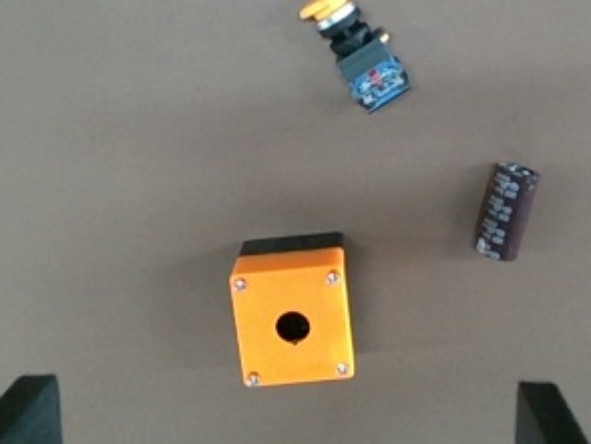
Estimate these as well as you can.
Operator: Dragging the dark cylinder located at x=509, y=211 to the right in the image: toward the centre or away from the centre? Format: JSON
Robot: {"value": "away from the centre"}
Operator: The arm nudges the dark cylinder located at x=509, y=211 directly toward the orange button located at x=354, y=43. In which image direction does the dark cylinder located at x=509, y=211 move, left or right? Format: JSON
Robot: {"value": "left"}
Operator: Rejecting the object shown lower in the frame, which of the dark cylinder located at x=509, y=211 or the orange button located at x=354, y=43 would be chosen? Format: JSON
Robot: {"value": "the orange button"}
Operator: Compared with the dark cylinder located at x=509, y=211, does the orange button located at x=354, y=43 have more room between it and the photo's top edge? Format: JSON
Robot: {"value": "no"}
